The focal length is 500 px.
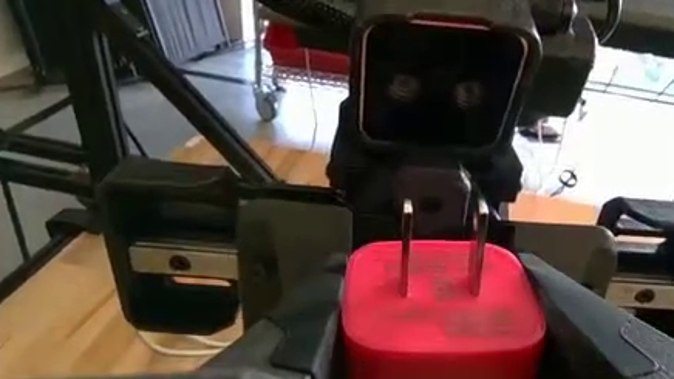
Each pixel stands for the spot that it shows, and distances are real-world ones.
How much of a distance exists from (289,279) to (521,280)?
0.209ft

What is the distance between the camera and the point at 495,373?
0.076 meters

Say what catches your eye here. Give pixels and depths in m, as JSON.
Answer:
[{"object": "prongs", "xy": [478, 252], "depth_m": 0.087}, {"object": "block", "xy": [441, 325], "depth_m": 0.080}]

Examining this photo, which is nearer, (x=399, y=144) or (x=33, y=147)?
(x=399, y=144)

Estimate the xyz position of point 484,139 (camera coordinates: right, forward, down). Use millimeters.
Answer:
(44, 146, -15)

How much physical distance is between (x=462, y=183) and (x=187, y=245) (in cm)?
8.3

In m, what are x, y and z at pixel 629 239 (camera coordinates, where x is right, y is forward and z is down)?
(0.088, 0.142, 0.015)

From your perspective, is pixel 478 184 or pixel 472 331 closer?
pixel 472 331

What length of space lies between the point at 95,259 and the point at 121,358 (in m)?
0.130

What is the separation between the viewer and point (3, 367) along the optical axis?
410 millimetres

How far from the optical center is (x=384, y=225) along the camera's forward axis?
0.146 metres

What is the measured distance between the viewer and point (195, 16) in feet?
8.956

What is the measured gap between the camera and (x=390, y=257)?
0.315 feet

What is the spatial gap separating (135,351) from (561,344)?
0.413m

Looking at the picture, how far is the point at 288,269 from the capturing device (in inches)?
5.21

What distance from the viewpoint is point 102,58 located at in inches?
19.12

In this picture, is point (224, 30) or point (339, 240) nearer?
point (339, 240)

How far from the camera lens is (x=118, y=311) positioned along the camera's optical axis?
460 mm
